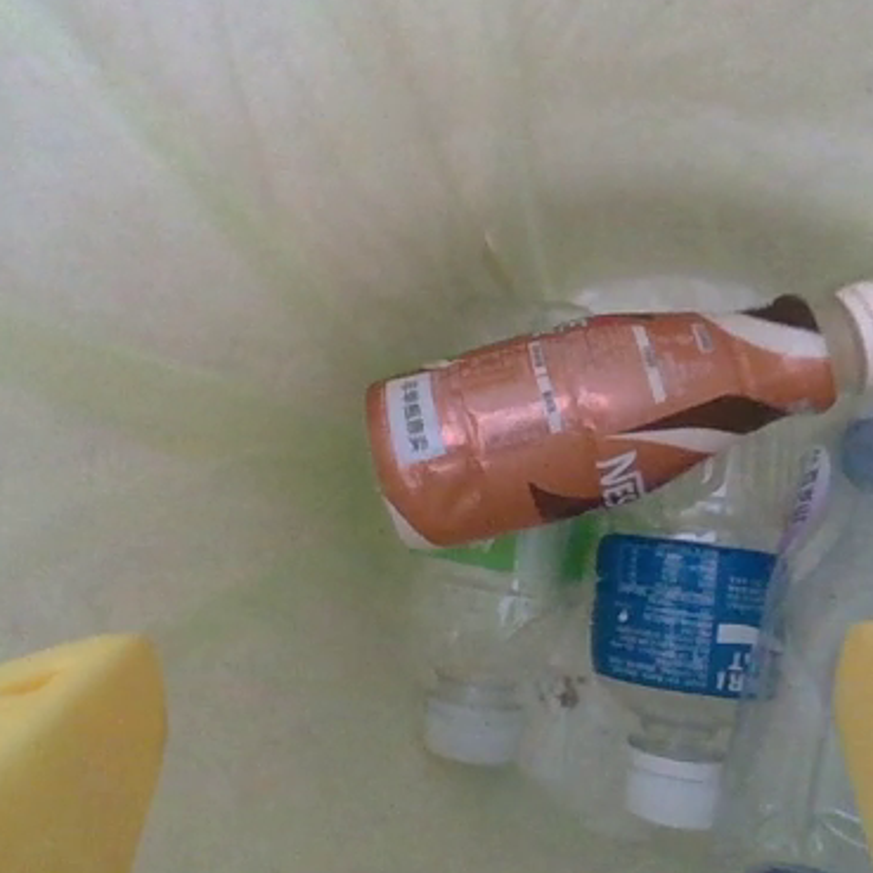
Do you know how far the fingertips are from the blue-labelled bottle near (687, 618), in cm? Digits only. 22.0
Must the jaws be moved left so they line up with the brown-labelled bottle near (604, 417)? No
Work out how far the gripper fingertips are from the green-labelled bottle near (481, 618). In cm, please. Digits only. 24.4
distance camera the brown-labelled bottle near (604, 417)
In cm, please. Digits only. 24.3
